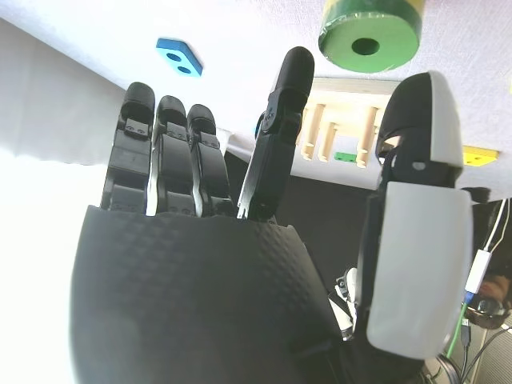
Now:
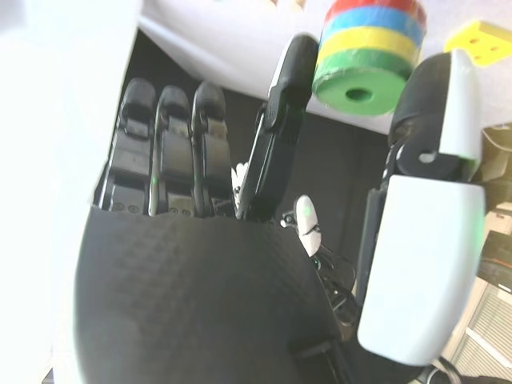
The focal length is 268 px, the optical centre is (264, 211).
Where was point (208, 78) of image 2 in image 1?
hidden
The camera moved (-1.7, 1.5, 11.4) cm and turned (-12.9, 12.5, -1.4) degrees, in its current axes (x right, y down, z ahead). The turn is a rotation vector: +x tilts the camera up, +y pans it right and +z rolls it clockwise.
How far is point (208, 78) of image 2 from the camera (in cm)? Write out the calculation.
Same point in image 1: hidden, so can't triangulate
Estimated depth ≈ 66.6 cm
